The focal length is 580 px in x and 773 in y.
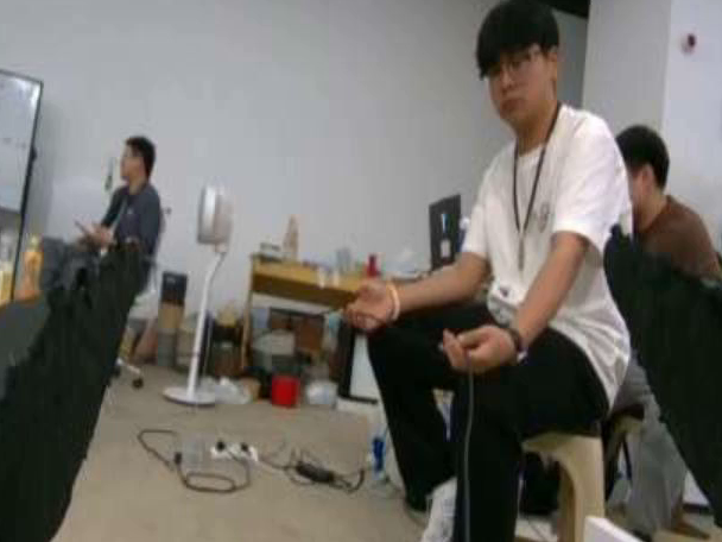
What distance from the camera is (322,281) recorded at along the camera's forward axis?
4.47 meters

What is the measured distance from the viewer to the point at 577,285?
53.06 inches

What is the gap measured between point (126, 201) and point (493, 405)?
3096 millimetres

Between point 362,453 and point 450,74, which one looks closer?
point 362,453

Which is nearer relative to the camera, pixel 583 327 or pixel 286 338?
pixel 583 327

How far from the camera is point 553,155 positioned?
1.40m

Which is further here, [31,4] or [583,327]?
[31,4]

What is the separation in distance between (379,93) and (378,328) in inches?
164.33

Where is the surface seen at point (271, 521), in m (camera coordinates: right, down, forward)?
(-0.303, 0.634, 1.953)

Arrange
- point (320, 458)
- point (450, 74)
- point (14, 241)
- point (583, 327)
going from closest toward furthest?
point (583, 327)
point (320, 458)
point (14, 241)
point (450, 74)

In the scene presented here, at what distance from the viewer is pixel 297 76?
537.7 centimetres

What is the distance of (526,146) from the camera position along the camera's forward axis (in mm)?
1486

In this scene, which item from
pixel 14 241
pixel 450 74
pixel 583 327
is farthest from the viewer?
pixel 450 74

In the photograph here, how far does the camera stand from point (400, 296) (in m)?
1.58

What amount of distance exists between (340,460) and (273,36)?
348.5 cm

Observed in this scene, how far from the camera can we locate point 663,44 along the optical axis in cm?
416.7

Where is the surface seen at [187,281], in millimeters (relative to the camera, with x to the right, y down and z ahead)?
(-1459, 57, 4790)

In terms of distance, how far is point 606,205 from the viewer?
1.28 meters

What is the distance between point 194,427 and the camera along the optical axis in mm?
2951

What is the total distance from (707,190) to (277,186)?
3.40 meters

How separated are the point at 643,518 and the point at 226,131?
13.909 ft

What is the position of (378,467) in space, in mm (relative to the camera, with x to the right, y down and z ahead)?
(80, 672, 2665)

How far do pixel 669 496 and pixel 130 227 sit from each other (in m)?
3.07
